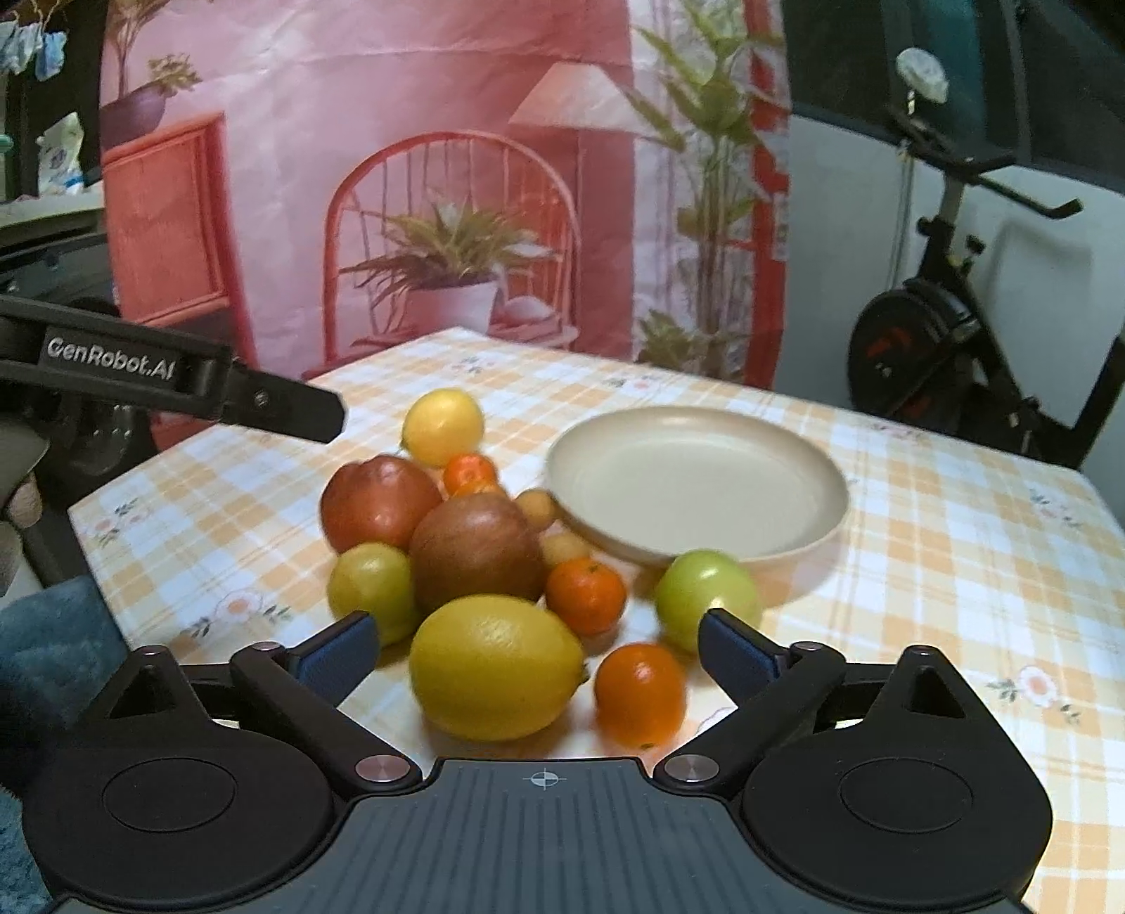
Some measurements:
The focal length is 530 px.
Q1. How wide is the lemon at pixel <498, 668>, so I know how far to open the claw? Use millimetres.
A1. around 63 millimetres

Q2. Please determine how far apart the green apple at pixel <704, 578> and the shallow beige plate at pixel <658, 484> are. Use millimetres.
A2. around 144 millimetres

